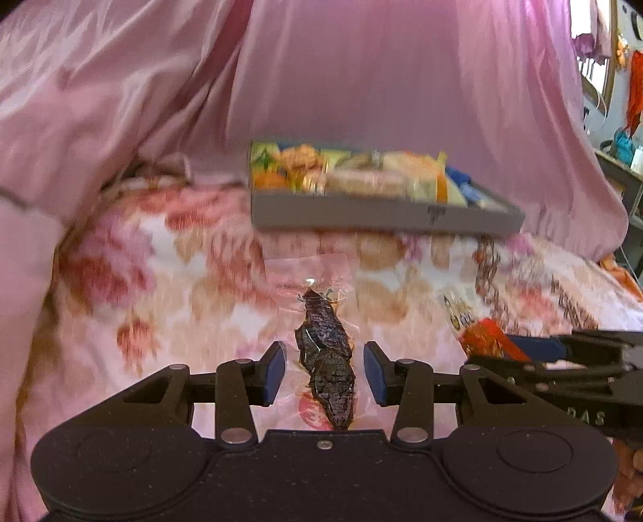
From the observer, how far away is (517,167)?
21.89 inches

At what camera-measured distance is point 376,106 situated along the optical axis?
488 millimetres

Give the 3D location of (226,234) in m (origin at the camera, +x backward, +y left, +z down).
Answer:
(-0.256, 0.087, -0.038)

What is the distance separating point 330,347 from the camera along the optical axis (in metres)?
0.139

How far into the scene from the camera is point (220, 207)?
0.276 metres

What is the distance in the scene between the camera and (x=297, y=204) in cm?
24.9

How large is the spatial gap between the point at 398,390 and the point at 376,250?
0.700 ft

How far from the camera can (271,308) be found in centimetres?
26.5

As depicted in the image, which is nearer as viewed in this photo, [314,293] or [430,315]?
[314,293]

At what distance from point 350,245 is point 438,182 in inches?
4.75

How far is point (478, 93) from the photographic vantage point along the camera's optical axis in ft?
1.641

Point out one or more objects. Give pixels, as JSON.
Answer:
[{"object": "clear wrapper", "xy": [326, 353]}]

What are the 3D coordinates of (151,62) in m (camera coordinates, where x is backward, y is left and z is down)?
(-0.290, 0.245, -0.304)

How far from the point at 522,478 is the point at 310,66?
1.683 feet

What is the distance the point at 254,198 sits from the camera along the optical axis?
0.236 metres

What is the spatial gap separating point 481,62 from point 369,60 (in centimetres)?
26.6

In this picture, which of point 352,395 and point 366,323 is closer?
point 352,395

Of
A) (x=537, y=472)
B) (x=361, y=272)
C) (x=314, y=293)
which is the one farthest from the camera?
(x=361, y=272)
